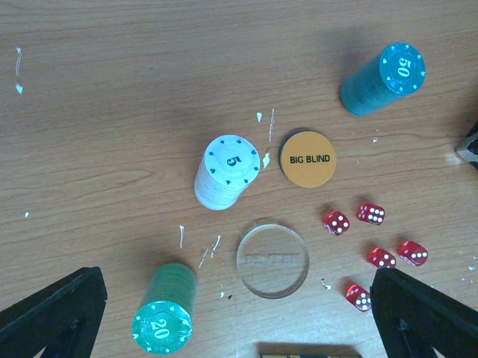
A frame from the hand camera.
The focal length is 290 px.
Which direction, right or left, would a robot push the red die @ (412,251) to get it to the orange Big Blind disc? left
Judging by the image, which way, down or up, should the red die go to reach the orange Big Blind disc? up
